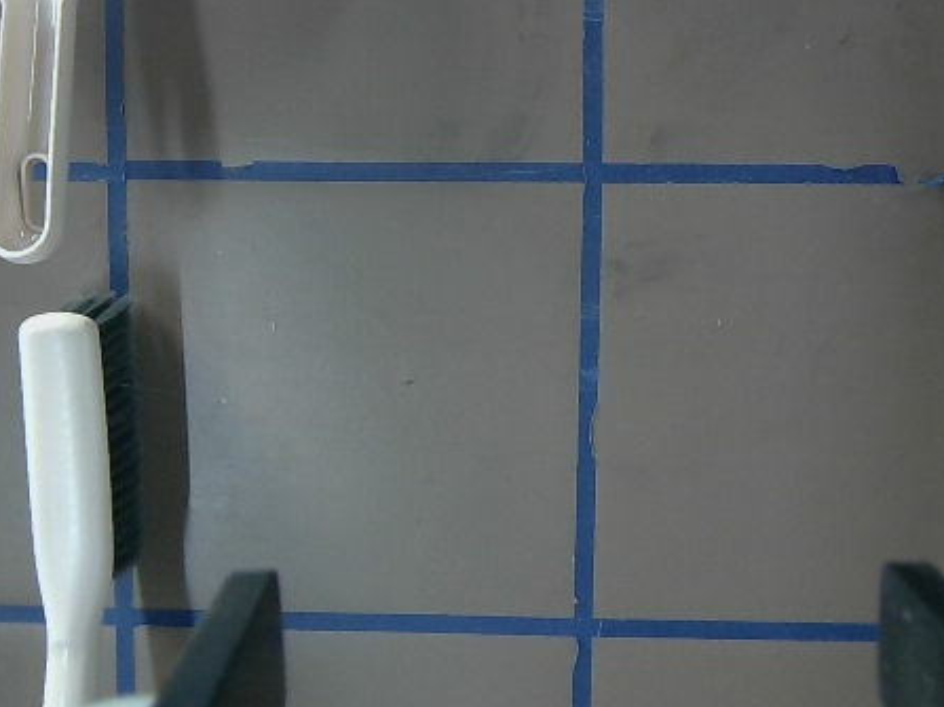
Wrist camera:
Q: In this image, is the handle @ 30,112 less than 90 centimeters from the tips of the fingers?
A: Yes.
